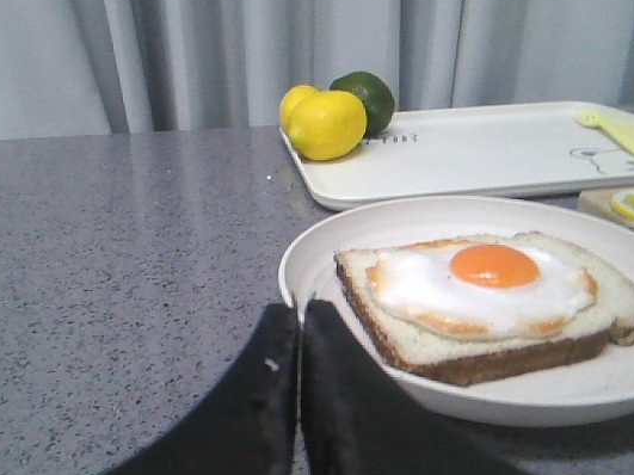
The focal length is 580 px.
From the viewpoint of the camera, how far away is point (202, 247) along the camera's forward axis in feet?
1.26

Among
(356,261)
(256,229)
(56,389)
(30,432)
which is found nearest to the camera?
(30,432)

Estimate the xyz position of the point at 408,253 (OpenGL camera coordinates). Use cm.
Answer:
(4.7, -0.8, -30.6)

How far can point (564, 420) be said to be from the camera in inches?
8.18

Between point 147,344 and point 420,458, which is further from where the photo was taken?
point 147,344

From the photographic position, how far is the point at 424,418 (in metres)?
0.08

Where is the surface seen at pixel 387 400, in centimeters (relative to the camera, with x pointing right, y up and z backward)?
(0.9, -2.2, -8.1)

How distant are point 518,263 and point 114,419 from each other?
0.20 m

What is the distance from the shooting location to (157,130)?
28.37 inches

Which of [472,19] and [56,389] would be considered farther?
[472,19]

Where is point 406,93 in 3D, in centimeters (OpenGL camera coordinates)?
(11.5, 18.5, -74.8)

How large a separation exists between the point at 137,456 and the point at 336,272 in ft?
0.88

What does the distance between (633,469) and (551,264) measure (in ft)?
0.37

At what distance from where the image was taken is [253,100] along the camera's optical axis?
0.70 m

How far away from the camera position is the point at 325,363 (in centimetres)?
9.3

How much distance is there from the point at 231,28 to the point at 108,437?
21.95 inches

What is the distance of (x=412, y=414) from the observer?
78 millimetres

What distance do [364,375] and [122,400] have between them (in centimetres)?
18.8

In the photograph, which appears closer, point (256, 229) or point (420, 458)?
point (420, 458)

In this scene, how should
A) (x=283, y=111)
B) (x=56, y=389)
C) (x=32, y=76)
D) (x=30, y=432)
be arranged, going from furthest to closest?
1. (x=32, y=76)
2. (x=283, y=111)
3. (x=56, y=389)
4. (x=30, y=432)

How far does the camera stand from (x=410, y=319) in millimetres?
263

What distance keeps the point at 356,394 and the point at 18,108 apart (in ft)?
2.26

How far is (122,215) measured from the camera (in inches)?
17.39
